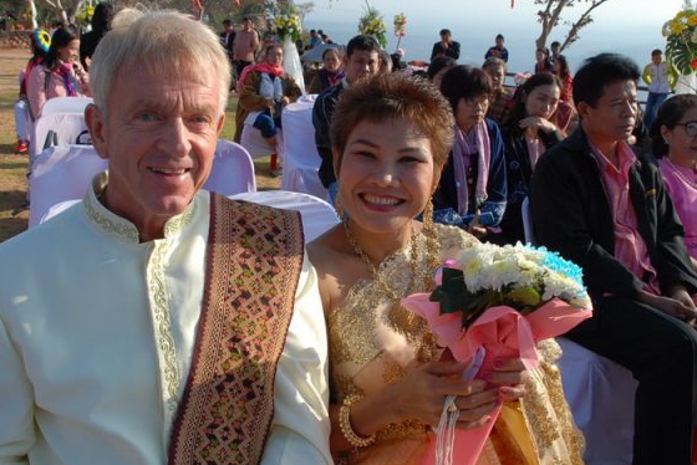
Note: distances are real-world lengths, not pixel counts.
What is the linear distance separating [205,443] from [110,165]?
675mm

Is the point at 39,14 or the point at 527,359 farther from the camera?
the point at 39,14

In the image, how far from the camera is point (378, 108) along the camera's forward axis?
2.13m

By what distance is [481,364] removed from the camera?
179cm

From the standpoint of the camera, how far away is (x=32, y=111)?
312 inches

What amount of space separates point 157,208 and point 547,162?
2172 mm

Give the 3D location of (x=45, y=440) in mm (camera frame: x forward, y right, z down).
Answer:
(1661, -686, 472)

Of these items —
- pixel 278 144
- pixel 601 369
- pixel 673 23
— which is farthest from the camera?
pixel 278 144

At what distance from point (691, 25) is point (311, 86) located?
5.72 m

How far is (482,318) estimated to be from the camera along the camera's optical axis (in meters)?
1.70

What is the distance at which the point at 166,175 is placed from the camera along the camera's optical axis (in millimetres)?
1661

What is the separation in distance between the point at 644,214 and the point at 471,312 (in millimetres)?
2013

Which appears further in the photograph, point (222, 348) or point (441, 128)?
point (441, 128)

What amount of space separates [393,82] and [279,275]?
674mm

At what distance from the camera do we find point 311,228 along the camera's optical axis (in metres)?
3.11

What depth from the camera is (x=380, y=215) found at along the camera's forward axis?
2.11 m

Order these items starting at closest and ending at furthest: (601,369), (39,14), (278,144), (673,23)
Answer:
(601,369)
(673,23)
(278,144)
(39,14)

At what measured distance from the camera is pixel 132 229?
174 centimetres

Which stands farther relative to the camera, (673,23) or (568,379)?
(673,23)

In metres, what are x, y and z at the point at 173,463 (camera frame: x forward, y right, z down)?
(1.62, -0.38, 0.50)

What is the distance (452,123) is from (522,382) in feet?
2.71

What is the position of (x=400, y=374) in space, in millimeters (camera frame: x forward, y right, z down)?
(2043, 138, 386)

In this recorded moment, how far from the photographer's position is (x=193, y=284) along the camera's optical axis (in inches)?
70.0
